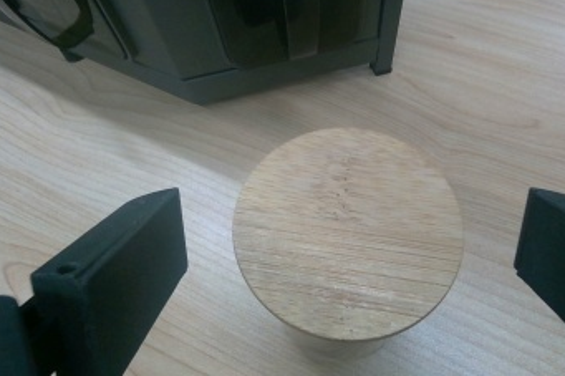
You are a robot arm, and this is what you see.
The round wooden lid less wide than 4 cm? True or false?
False.
